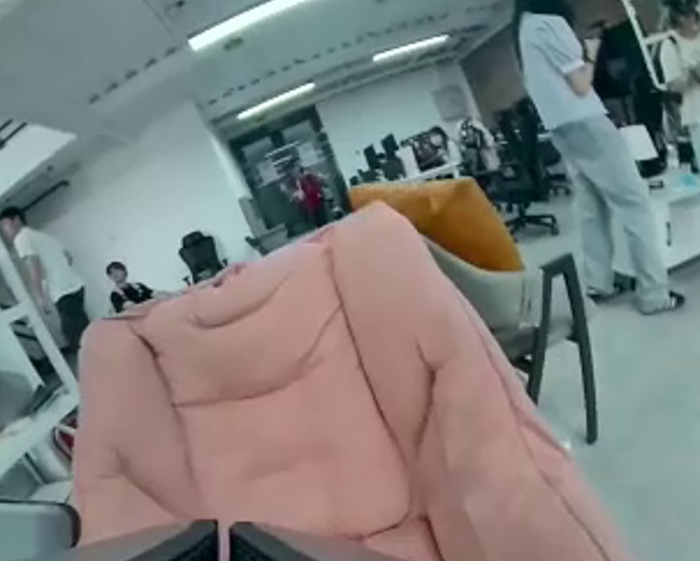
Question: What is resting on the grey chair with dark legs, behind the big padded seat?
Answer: An orange-brown cushion

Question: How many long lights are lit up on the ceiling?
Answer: There are three lit ceiling lights.

Question: Please give distance of the surface at [49, 223] from the chair at pixel [293, 367]. (Unit: m) Answer in a sentence.
Answer: The distance from the surface at [49, 223] to the chair at pixel [293, 367] is 5.261 m.

Question: Can you tell if the surface at [325, 49] is more than 3.4 m away from the camera? Yes or no?
Answer: yes

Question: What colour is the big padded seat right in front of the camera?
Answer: Pink

Question: The surface at [427, 348] or the surface at [237, 337]: which one is farther away from the camera? Answer in a sentence.
Answer: Out of the surface at [427, 348] and the surface at [237, 337], the one further from the camera is the surface at [237, 337].

